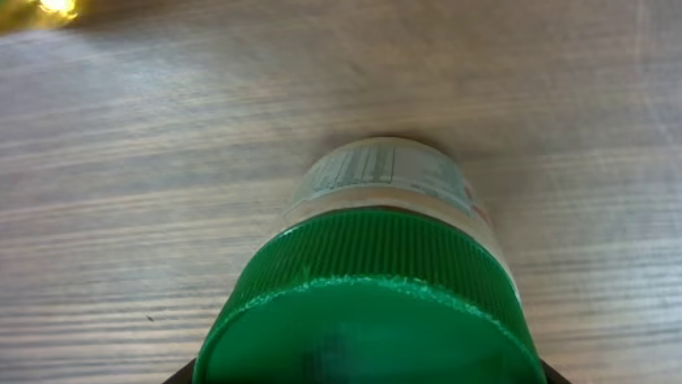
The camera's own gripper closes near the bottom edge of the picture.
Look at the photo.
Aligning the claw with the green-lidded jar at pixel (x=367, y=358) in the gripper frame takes 0.0 in to the left and 0.9 in up.
